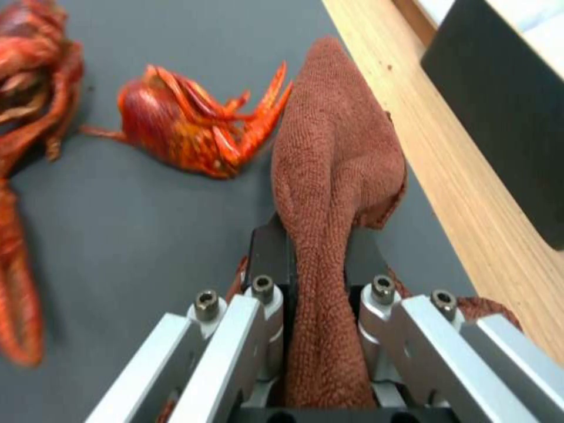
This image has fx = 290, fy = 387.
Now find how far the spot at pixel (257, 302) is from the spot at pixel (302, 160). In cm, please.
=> 5.3
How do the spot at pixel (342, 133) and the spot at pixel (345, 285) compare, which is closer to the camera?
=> spot at pixel (345, 285)
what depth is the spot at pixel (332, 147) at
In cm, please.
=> 12.5
